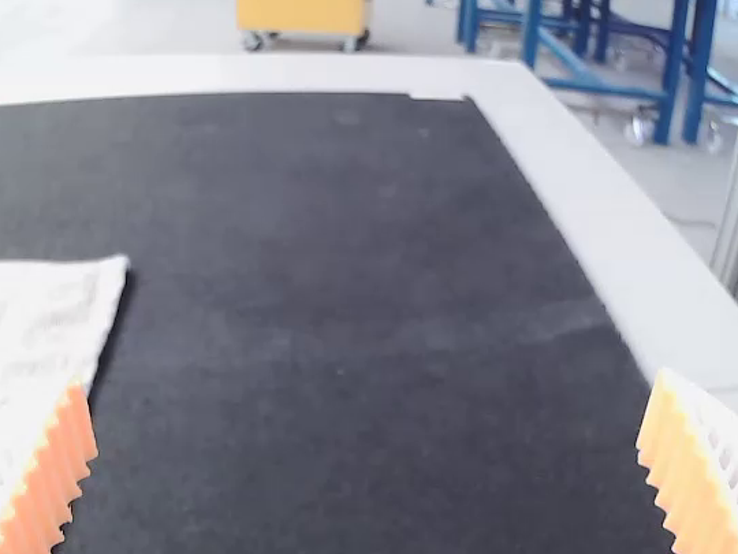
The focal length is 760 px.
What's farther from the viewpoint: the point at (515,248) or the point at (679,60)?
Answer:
The point at (679,60)
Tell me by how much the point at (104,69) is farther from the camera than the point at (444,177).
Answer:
0.273 m
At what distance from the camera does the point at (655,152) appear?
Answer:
2.957 m
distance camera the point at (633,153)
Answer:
2.907 m
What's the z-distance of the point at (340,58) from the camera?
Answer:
1.039 m
